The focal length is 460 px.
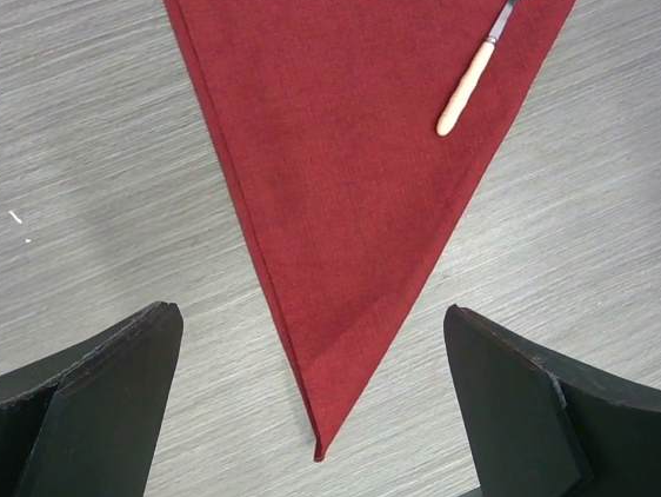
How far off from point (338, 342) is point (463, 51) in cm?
23.3

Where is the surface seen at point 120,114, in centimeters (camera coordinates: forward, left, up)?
(31.4, 14.4, 9.2)

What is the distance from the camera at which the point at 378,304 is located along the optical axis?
0.34 meters

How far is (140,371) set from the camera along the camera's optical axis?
4.46 inches

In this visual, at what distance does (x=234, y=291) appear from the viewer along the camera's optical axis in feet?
1.10

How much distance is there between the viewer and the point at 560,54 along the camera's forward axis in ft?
1.18

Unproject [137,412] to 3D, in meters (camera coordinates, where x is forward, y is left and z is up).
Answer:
(0.112, 0.048, -0.041)

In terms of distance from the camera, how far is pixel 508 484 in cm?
10.0

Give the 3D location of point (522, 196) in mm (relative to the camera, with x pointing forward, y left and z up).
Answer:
(365, -151, 41)

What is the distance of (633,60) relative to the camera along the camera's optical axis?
1.214 ft

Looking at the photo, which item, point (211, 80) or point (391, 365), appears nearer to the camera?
point (211, 80)

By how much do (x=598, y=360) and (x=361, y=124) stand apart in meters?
0.28

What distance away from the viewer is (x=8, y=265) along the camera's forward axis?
31.0cm

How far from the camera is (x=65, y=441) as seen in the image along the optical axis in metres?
0.08

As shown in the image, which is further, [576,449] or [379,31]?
[379,31]

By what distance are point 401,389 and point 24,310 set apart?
0.926ft

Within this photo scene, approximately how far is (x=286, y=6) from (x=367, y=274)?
0.651ft

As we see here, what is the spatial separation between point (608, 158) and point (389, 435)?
28.3cm

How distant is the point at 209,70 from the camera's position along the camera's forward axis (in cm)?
31.8

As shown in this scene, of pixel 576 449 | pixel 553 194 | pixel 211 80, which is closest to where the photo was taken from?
pixel 576 449

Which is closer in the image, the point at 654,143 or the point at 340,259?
the point at 340,259

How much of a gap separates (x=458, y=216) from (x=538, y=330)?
0.12m

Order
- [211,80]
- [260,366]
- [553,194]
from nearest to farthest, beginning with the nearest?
1. [211,80]
2. [260,366]
3. [553,194]
